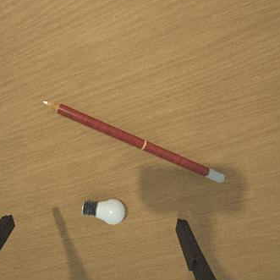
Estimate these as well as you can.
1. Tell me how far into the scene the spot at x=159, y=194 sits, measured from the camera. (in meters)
Around 0.160 m
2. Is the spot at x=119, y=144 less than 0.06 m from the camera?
No
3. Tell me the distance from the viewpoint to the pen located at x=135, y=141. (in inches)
Around 5.2 in
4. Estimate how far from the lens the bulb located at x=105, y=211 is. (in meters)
Around 0.143 m
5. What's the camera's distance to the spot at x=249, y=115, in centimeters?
Around 14.1 cm
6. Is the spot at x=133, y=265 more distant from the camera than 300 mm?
No
